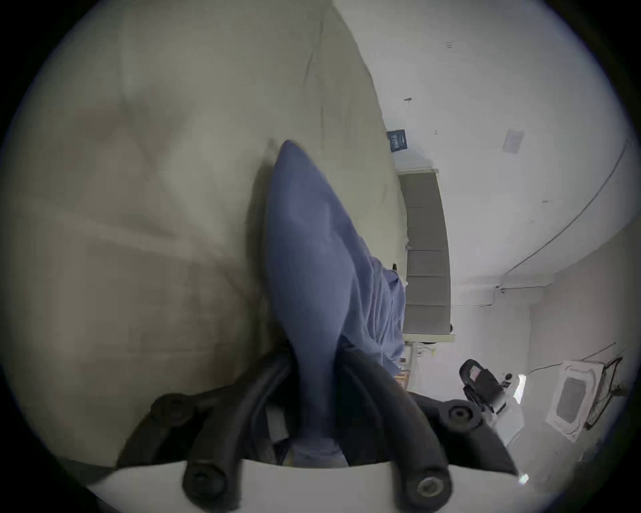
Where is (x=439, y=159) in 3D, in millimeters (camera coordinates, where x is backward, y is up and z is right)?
(-1117, 737, 886)

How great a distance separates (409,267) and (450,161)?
36.36 inches

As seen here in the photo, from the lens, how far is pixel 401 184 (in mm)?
1223

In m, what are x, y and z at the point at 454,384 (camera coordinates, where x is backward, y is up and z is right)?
(-2.507, -2.467, 2.595)

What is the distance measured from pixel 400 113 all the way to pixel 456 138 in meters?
0.441

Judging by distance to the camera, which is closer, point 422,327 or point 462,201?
point 422,327

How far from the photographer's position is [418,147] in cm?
107.7

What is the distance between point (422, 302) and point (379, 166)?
0.812m

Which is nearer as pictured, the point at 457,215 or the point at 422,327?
the point at 422,327

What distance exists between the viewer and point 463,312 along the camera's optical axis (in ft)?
11.344

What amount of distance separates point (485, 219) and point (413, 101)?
1.714 m

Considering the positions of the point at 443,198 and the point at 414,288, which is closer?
the point at 414,288

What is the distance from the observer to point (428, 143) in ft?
3.321

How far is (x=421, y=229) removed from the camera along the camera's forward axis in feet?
3.511

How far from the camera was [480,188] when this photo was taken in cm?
124.5

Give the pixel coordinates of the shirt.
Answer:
(306, 243)

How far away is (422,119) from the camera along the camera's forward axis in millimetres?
852

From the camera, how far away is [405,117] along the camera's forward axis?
0.877m
